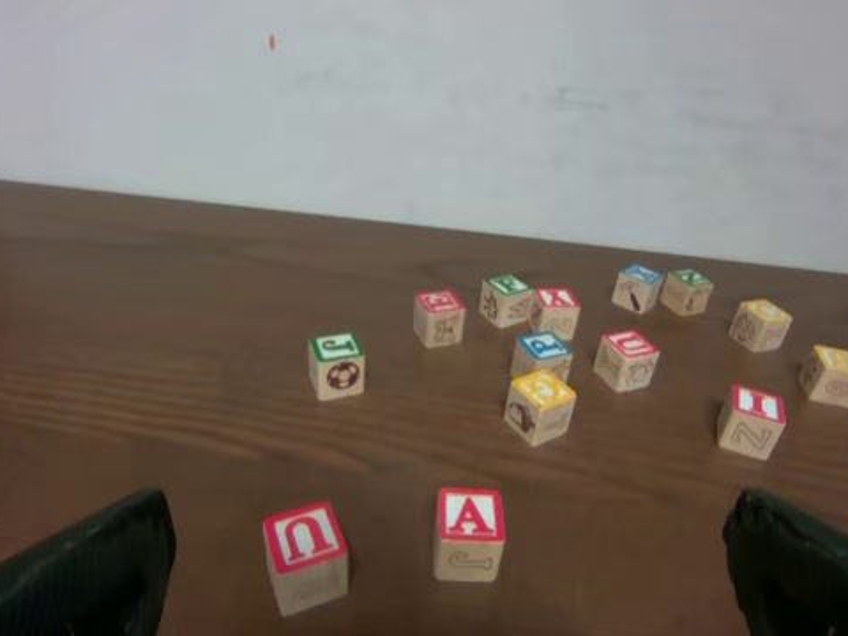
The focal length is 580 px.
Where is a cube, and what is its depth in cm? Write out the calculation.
Pixel: (541, 398)
Edges: (513, 380), (566, 432)
Size in pixels = sqrt((566 - 513)^2 + (432 - 380)^2) = 74 px
Actual size ≈ 4.7 cm
Distance from the camera = focal length * actual size / size in pixels = 580 * 4.7 / 74 = 36.8 cm
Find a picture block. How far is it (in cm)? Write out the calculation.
Pixel: (338, 361)
Edges: (337, 334), (337, 398)
Size in pixels = 398 - 334 = 64 px
Actual size ≈ 4.1 cm
Distance from the camera = focal length * actual size / size in pixels = 580 * 4.1 / 64 = 37.2 cm
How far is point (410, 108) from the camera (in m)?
0.56
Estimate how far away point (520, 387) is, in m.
0.35
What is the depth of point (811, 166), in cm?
56.8
